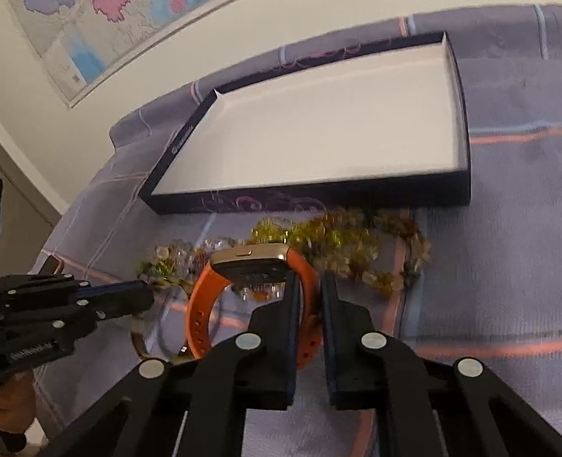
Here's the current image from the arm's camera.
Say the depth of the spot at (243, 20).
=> roughly 36.6 cm
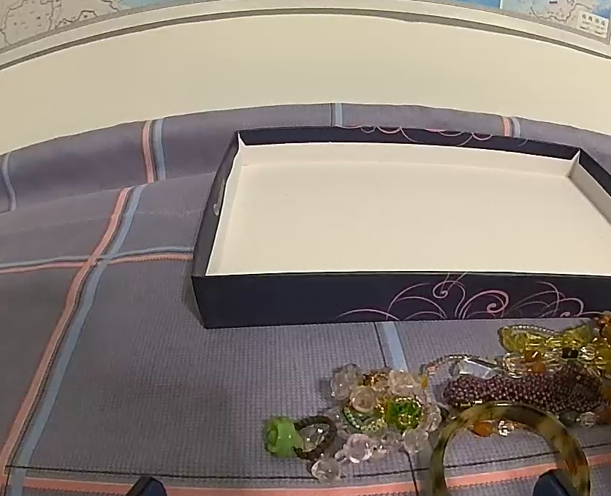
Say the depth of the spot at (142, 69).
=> roughly 38.6 cm
